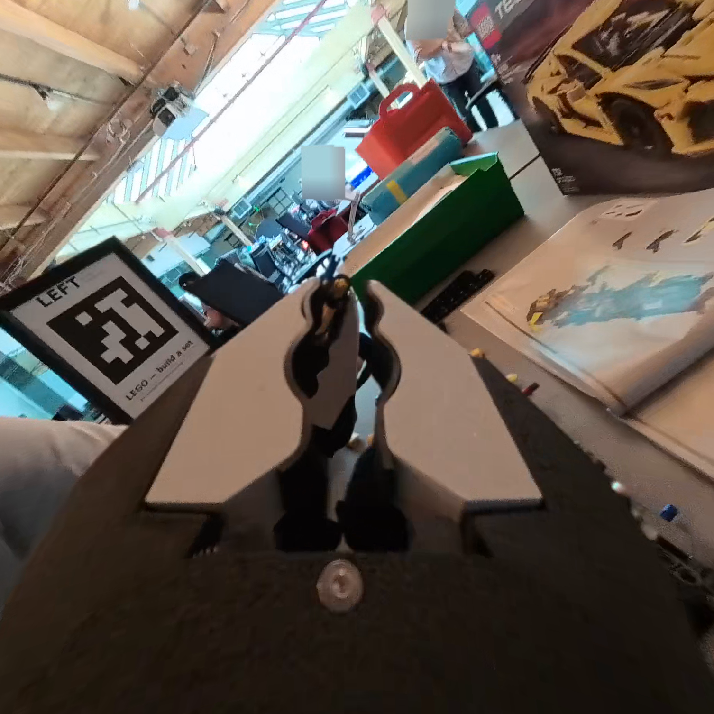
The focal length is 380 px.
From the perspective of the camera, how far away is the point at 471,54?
3091mm

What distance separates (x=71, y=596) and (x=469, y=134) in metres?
1.597

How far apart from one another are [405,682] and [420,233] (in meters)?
0.560

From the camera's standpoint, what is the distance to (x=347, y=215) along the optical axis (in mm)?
3303

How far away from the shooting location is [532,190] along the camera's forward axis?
613mm

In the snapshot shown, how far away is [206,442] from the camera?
0.245ft

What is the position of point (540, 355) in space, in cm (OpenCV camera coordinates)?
(15.3, -0.5, 32.4)

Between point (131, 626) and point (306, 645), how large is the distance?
0.021 m

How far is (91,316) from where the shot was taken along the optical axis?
0.668 m

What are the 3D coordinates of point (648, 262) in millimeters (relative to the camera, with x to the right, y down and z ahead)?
(233, -78, 305)

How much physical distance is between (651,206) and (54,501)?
0.652 meters

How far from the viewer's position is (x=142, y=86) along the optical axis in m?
4.157

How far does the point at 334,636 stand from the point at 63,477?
0.455 meters

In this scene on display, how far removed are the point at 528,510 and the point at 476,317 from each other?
1.322ft

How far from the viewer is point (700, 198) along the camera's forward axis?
0.314m

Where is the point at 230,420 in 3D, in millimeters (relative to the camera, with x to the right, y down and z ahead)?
(-26, 12, 79)

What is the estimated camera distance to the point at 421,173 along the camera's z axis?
1206 mm

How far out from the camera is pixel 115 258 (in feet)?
2.331
